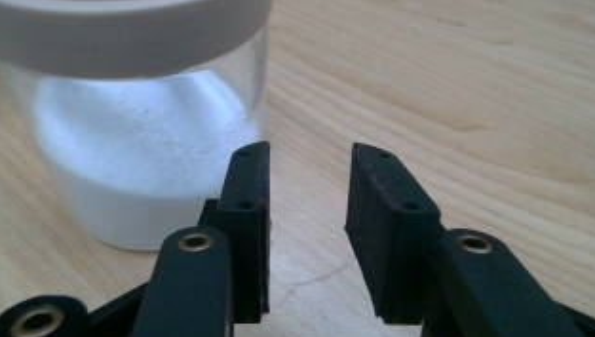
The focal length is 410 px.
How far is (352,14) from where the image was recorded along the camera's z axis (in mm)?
279

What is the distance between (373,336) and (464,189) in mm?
81

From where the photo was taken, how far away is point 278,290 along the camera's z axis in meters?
0.141

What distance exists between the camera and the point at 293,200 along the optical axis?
167 mm

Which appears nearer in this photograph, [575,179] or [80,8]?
[80,8]

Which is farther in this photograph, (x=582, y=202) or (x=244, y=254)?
(x=582, y=202)

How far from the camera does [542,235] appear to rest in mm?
169

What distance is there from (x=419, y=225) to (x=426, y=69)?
188 mm

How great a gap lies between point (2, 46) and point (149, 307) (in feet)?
0.229

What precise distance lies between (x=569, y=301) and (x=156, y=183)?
147 mm

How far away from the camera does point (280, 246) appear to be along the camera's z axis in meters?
0.152

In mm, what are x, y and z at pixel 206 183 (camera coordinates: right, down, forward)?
(-29, 5, 129)

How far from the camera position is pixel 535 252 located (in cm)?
16.3

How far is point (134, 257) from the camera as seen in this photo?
5.62 inches

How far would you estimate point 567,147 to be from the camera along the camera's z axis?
20.8cm

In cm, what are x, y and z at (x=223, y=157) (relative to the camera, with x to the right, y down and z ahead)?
(-2.3, -0.4, 12.9)

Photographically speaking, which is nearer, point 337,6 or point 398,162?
point 398,162
